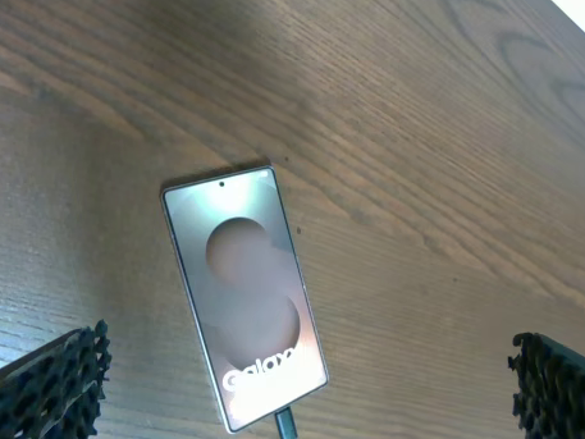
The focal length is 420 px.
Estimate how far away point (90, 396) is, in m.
0.089
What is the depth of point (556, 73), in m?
0.500
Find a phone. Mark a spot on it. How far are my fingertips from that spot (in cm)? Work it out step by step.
Where the fingertips would meet: pixel (316, 356), depth ≈ 9.5 cm
Phone: pixel (242, 274), depth ≈ 27.3 cm
Forward = object depth - fingertip depth = 27.3 - 9.5 = 17.8 cm
Right of the fingertips ≈ -5.0 cm
Down from the fingertips ≈ 0.9 cm
Total distance = sqrt(forward^2 + right^2 + down^2) = sqrt(17.8^2 + (-5.0)^2 + 0.9^2) = 18.5 cm
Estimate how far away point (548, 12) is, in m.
0.502
